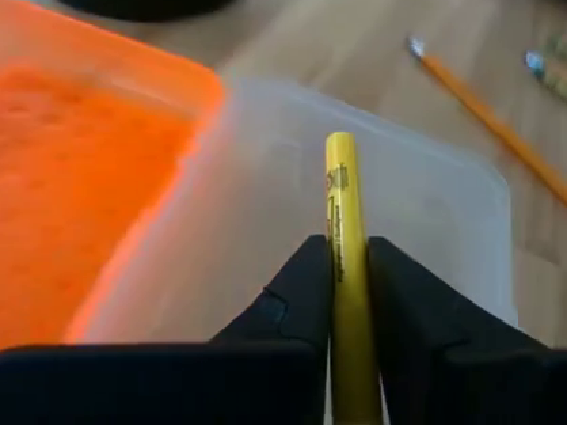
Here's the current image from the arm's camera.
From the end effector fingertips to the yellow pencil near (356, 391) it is 4 cm.
